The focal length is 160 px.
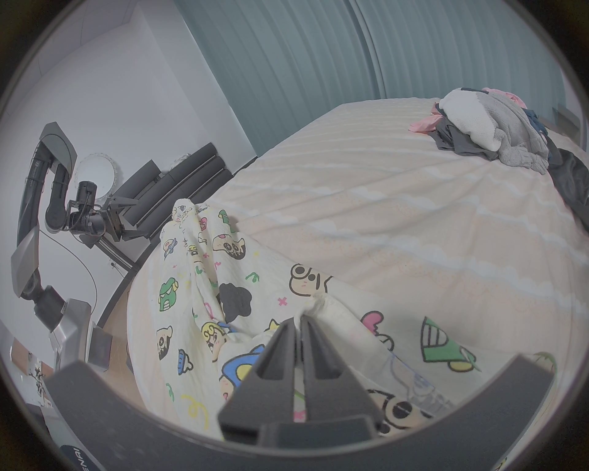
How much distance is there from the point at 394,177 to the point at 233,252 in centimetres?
23.7

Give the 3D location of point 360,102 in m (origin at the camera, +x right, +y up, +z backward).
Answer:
(0.432, 0.858, -0.792)

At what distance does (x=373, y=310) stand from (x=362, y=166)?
233mm

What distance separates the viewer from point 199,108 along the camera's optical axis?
129.5cm

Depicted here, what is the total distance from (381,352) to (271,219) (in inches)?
7.81

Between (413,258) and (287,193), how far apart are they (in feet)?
0.693

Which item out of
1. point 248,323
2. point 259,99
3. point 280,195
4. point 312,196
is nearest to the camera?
point 248,323

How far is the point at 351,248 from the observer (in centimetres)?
14.3

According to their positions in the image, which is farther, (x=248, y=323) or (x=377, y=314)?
(x=248, y=323)

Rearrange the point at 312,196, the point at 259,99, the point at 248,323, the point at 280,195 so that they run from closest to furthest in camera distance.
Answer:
the point at 248,323
the point at 312,196
the point at 280,195
the point at 259,99

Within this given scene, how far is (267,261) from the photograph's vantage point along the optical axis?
16.6cm

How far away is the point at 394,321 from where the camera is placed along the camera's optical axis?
0.284 feet

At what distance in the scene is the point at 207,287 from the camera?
13.7cm

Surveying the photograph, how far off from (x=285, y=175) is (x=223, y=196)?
0.592 ft

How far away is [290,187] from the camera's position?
27.9 centimetres

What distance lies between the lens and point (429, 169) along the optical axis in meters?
0.177

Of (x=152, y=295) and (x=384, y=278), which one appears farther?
(x=152, y=295)

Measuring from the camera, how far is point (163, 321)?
14.0 centimetres

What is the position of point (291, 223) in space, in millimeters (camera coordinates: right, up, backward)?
(-3, 16, -204)

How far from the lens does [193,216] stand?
0.245 m

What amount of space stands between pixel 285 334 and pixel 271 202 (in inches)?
8.72

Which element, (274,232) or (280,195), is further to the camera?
(280,195)

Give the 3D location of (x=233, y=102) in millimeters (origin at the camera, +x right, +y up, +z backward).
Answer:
(-718, 1572, -1472)
